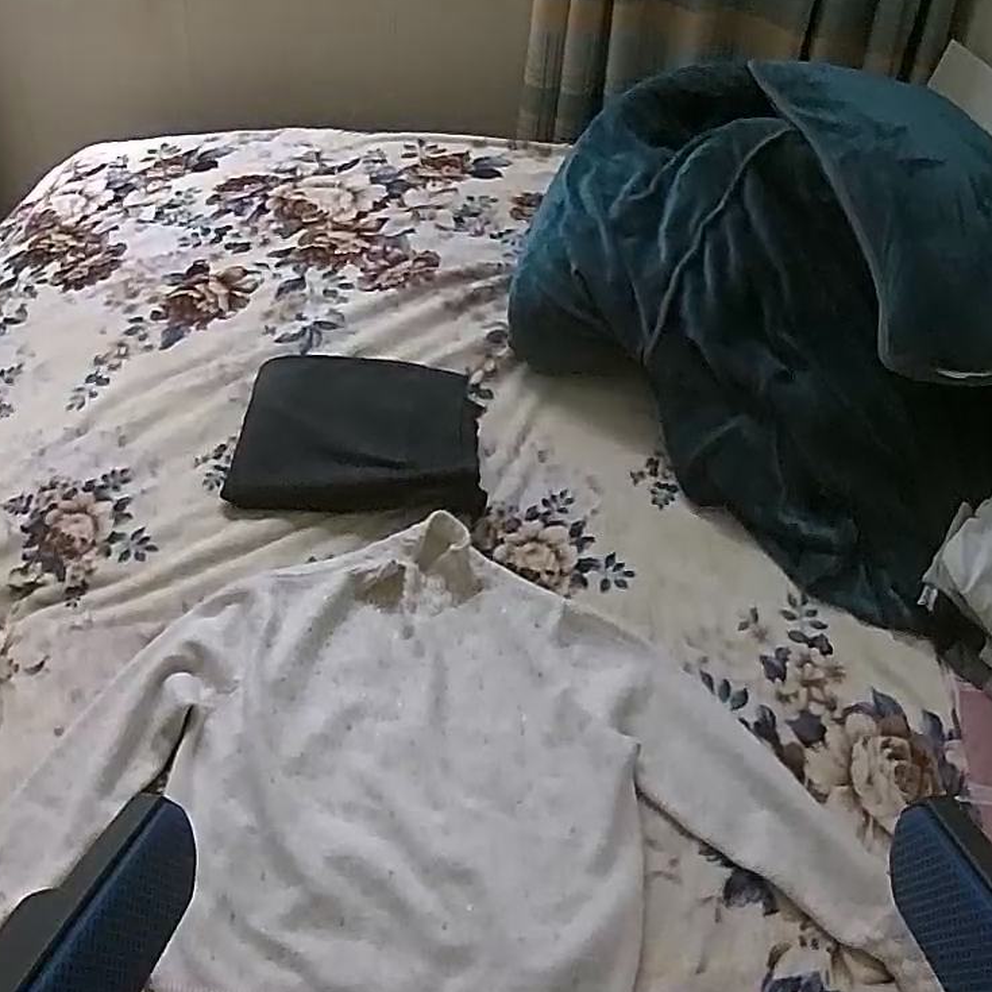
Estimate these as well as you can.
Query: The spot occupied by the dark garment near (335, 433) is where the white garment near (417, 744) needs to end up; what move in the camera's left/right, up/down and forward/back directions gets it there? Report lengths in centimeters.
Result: Left: 14 centimetres; up: 34 centimetres; forward: 19 centimetres.
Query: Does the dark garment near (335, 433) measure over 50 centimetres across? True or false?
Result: False.
